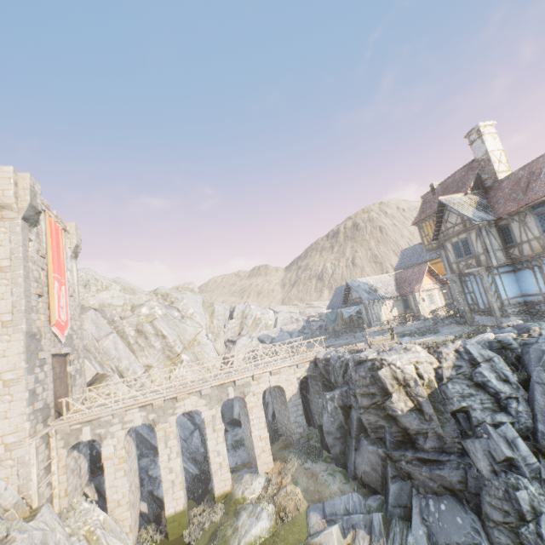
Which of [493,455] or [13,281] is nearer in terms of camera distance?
[493,455]

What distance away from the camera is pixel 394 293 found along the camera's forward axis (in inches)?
1330

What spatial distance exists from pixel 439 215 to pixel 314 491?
21.3 metres

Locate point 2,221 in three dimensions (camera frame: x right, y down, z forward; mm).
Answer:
(-15176, -2853, 15344)

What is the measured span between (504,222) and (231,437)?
2894cm

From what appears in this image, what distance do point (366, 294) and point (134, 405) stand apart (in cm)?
2626

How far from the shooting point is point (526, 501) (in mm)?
9945

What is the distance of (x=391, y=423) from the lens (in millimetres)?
14219

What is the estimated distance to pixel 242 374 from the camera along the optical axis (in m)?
19.5

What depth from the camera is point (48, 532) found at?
10.8 meters

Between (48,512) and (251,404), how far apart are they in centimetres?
1134

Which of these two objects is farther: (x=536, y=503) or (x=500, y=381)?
(x=500, y=381)

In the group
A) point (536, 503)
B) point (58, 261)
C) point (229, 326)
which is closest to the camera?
point (536, 503)

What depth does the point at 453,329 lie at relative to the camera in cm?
2103

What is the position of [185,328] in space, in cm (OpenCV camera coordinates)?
(-1172, 749, 3659)

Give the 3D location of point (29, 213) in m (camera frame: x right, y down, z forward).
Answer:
(-14.44, -3.52, 16.19)

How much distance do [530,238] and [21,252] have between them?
29930 mm

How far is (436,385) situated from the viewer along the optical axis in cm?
1312

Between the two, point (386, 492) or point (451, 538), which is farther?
point (386, 492)

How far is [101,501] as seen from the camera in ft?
57.4

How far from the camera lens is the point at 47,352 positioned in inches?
652

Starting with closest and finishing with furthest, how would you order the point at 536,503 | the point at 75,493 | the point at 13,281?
the point at 536,503
the point at 13,281
the point at 75,493

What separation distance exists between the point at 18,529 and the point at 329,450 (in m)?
16.4
